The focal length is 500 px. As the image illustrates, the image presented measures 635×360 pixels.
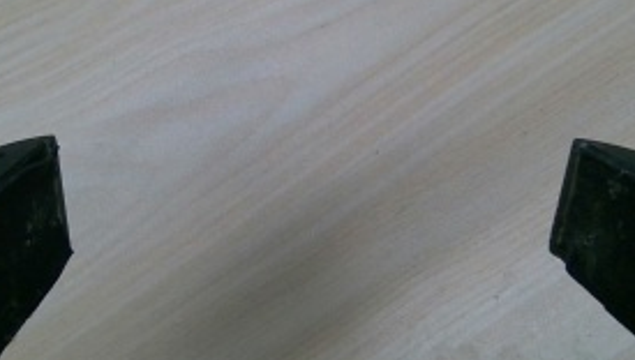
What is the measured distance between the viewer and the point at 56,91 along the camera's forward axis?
0.172 metres

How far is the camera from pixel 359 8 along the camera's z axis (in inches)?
7.45

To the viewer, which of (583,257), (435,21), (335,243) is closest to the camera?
(583,257)

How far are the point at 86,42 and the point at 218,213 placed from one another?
0.267 feet

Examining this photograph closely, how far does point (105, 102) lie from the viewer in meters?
0.173

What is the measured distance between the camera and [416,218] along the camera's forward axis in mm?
175

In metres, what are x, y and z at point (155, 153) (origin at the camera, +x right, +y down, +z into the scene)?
(-0.057, -0.009, 0.171)

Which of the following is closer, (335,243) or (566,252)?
(566,252)

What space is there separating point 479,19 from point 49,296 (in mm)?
181

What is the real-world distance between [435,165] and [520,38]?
6.1 cm

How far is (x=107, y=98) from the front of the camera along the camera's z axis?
0.173 metres

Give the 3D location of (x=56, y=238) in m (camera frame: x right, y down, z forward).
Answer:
(-0.048, 0.011, 0.089)

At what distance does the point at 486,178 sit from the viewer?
180mm

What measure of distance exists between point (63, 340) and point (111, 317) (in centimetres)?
1.7

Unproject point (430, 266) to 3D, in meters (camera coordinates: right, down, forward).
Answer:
(0.037, 0.028, 0.172)

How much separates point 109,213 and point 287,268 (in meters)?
0.063

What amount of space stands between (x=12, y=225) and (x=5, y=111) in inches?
4.65

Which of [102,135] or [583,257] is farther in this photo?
[102,135]

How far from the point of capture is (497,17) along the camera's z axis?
193mm

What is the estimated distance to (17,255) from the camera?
7.7cm

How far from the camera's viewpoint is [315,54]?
18.4cm

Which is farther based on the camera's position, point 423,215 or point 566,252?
point 423,215

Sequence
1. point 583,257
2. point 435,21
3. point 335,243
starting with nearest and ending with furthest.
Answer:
1. point 583,257
2. point 335,243
3. point 435,21
